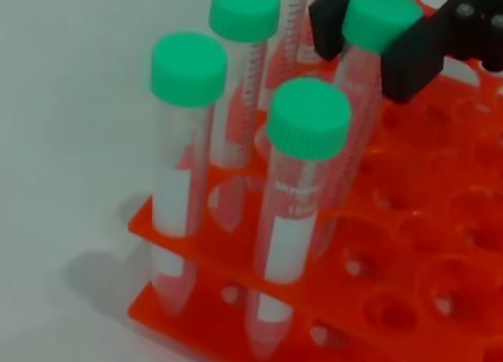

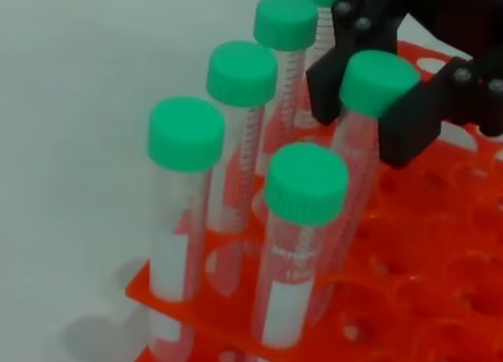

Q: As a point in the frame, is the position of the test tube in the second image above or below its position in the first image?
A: Below.
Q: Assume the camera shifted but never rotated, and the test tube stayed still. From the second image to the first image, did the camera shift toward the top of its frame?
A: No.
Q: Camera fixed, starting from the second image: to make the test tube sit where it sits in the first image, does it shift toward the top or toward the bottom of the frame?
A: Toward the top.
